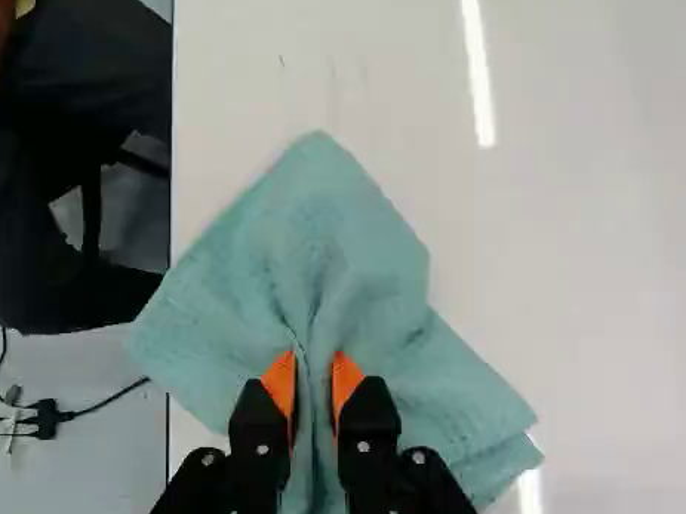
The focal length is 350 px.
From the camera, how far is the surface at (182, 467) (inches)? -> 4.2 inches
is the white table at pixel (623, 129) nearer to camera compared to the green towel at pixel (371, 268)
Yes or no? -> No
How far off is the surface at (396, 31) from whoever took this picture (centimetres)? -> 28.0 centimetres
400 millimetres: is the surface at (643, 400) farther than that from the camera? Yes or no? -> No
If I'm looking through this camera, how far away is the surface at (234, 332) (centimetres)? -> 19.2 centimetres
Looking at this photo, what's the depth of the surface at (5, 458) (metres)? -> 0.847 metres
